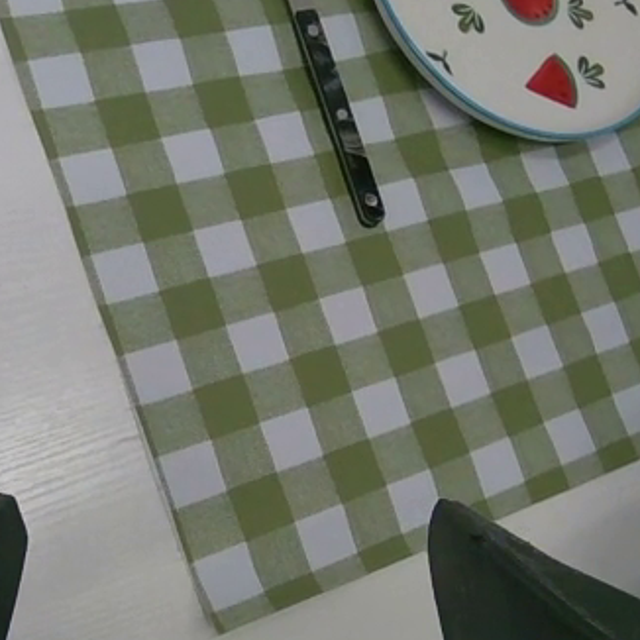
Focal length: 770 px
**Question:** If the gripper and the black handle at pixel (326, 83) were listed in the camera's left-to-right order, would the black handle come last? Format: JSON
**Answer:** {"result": "yes"}

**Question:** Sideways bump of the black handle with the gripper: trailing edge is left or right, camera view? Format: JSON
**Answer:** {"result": "left"}

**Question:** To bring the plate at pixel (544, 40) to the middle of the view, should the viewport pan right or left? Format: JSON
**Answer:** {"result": "right"}

